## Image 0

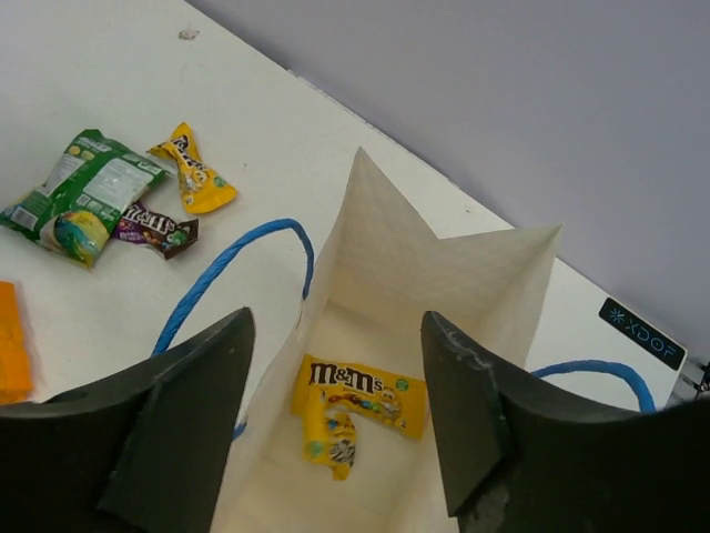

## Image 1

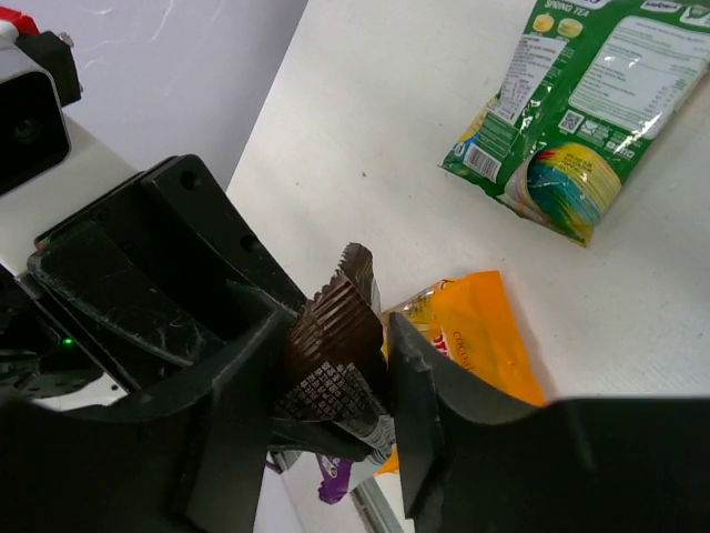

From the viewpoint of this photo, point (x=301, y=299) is 0.166 m away.
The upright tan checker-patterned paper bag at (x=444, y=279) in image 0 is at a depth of 0.332 m.
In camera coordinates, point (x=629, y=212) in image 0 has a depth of 0.467 m.
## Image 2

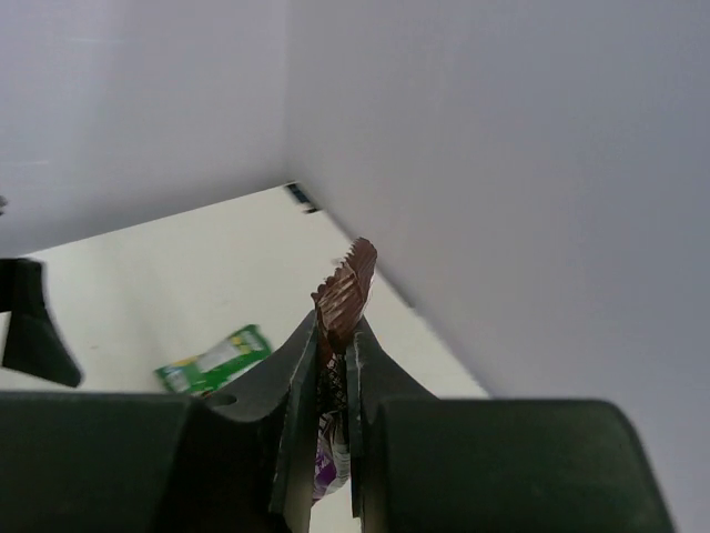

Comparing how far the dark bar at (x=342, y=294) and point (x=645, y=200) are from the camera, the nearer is the dark bar at (x=342, y=294).
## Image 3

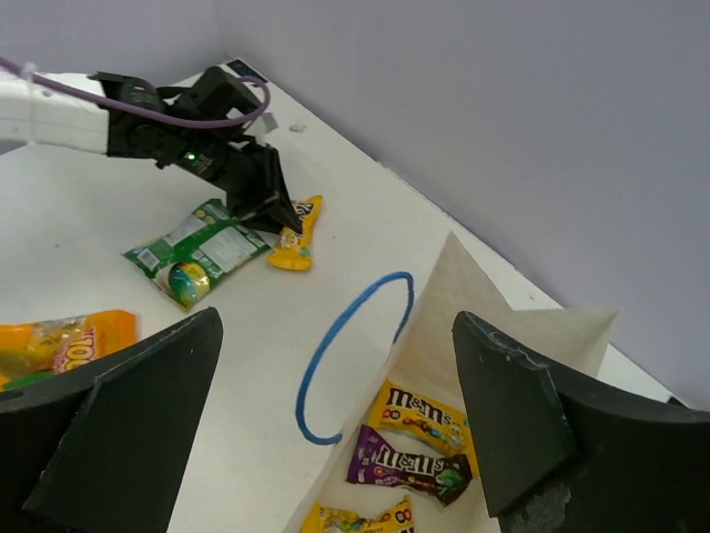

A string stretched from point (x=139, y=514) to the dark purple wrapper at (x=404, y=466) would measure 0.414 m.
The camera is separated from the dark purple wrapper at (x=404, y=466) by 0.465 m.
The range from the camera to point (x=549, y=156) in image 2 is 0.484 m.
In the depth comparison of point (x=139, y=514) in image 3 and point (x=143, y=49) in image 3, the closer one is point (x=139, y=514) in image 3.
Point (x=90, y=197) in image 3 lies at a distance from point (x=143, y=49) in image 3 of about 0.339 m.
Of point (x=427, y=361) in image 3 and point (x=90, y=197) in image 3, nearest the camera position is point (x=427, y=361) in image 3.
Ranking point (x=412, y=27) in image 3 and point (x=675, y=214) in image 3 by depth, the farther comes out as point (x=412, y=27) in image 3.
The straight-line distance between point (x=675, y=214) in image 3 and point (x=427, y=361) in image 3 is 0.301 m.
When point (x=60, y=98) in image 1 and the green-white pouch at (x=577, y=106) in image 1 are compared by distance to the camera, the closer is point (x=60, y=98) in image 1.
